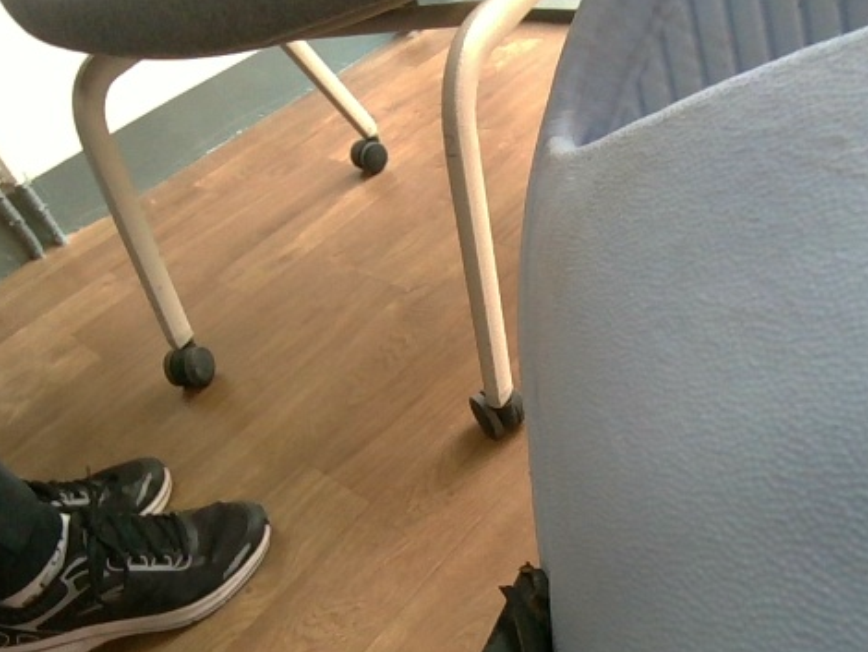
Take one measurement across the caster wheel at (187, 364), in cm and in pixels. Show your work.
True size ≈ 5.6 cm
Opposite edges: (165, 364), (215, 364)
Apparent size = 215 - 165 = 50 px
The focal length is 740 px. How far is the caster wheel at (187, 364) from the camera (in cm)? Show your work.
Depth = focal length * true size / apparent size = 740 * 5.6 / 50 = 82.9 cm
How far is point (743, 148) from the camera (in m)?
0.064
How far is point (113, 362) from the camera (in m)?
1.000
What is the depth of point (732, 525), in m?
0.064
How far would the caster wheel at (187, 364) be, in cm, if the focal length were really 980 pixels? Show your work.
Depth = focal length * true size / apparent size = 980 * 5.6 / 50 = 109.8 cm
